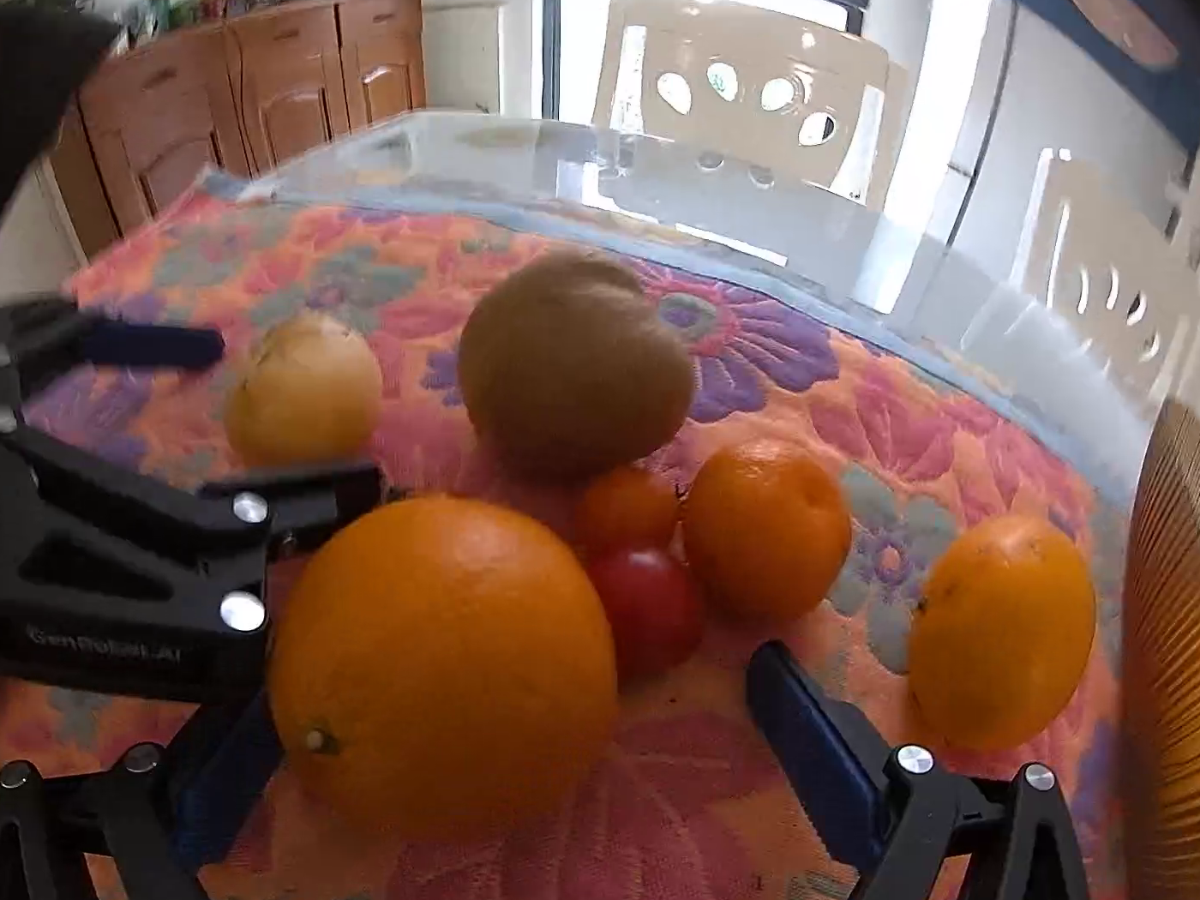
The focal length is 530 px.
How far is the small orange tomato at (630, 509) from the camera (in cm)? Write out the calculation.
True size ≈ 2.4 cm
Edges: (573, 516), (679, 504)
Size in pixels = √((679 - 573)² + (516 - 504)²) = 107 px
Distance = focal length · true size / size in pixels = 530 · 2.4 / 107 = 11.9 cm
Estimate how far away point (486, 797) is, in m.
0.07
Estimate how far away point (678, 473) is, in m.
0.14
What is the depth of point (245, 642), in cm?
7.0
